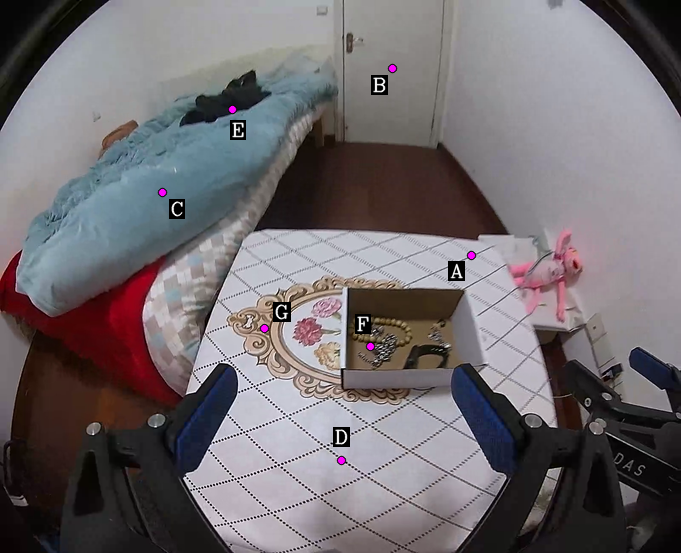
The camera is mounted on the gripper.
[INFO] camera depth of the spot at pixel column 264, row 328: 38 cm.
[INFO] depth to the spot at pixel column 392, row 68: 149 cm.
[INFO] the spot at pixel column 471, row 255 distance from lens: 49 cm.
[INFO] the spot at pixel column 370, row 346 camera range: 36 cm.
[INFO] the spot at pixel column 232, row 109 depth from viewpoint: 108 cm.
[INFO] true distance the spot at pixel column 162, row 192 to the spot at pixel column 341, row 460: 53 cm.
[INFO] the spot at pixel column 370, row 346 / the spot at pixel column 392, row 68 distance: 217 cm.
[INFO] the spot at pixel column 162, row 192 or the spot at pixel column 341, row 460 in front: The spot at pixel column 341, row 460.
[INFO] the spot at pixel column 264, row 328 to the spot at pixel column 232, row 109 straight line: 134 cm.
